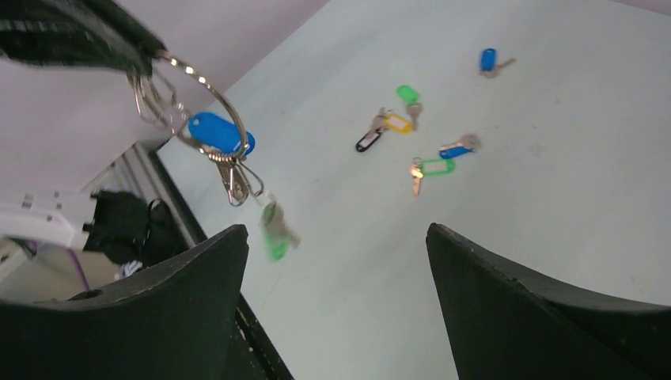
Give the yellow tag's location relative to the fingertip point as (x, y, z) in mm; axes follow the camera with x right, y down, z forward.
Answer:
94, -124, 385
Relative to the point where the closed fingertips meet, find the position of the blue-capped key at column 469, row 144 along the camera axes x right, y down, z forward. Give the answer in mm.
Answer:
185, -83, 327
